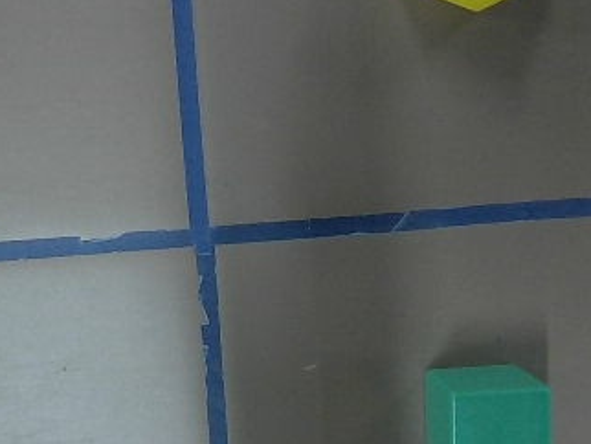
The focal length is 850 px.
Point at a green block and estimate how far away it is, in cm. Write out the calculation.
Position in the image: (489, 413)
Opposite edges: (428, 429), (549, 424)
Apparent size = sqrt((549 - 428)**2 + (429 - 424)**2) = 121 px
Physical size ~ 6.1 cm
Distance = focal length * physical size / apparent size = 850 * 6.1 / 121 = 42.9 cm
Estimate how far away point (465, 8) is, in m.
0.426
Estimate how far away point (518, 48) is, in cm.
43.0
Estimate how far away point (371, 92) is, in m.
0.432
